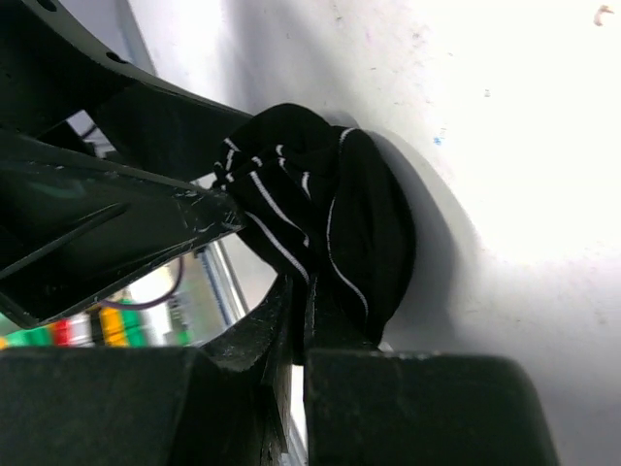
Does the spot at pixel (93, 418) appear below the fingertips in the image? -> Yes.
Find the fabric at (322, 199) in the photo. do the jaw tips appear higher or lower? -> The jaw tips are lower in the photo.
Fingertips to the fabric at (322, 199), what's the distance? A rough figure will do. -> I estimate 4 centimeters.
